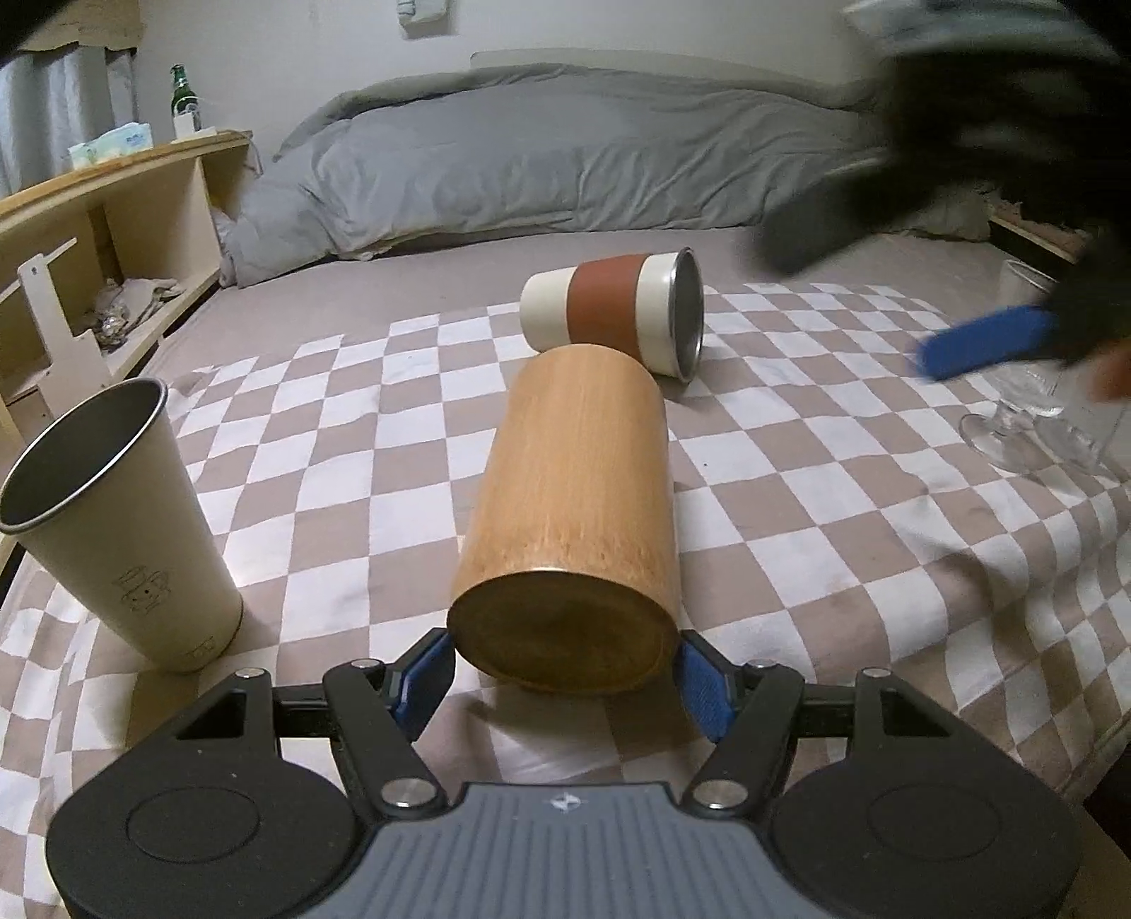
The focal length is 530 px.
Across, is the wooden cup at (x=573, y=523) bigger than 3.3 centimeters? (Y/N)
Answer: Y
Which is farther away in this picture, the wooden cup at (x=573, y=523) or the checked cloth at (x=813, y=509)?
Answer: The checked cloth
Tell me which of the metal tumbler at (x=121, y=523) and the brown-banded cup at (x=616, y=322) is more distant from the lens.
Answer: The brown-banded cup
